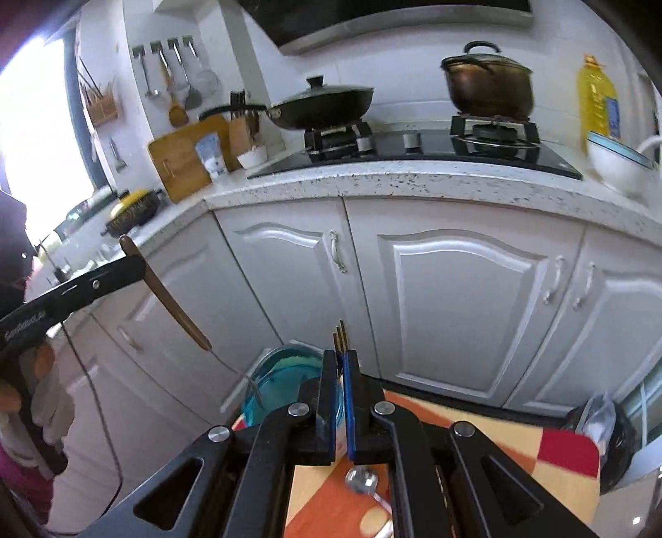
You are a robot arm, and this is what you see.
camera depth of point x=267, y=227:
61.8 cm
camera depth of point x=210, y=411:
78.9 cm
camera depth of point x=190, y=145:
75.5 cm
